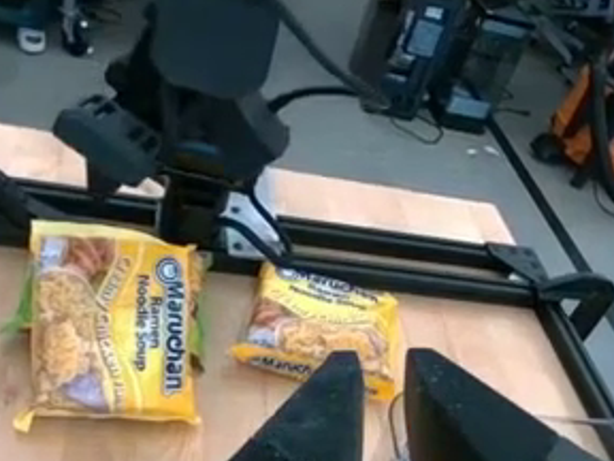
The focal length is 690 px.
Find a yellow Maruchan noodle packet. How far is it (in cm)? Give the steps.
Pixel: (118, 278)
Opposite edges: (106, 414), (109, 226)
Size in the image = sqrt((109 - 106)**2 + (414 - 226)**2) = 188 px
Physical size ~ 13.5 cm
Distance from the camera = focal length * physical size / size in the image = 690 * 13.5 / 188 = 49.5 cm
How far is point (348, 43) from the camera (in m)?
3.349
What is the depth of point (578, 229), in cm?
267.4
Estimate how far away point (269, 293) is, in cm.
57.2
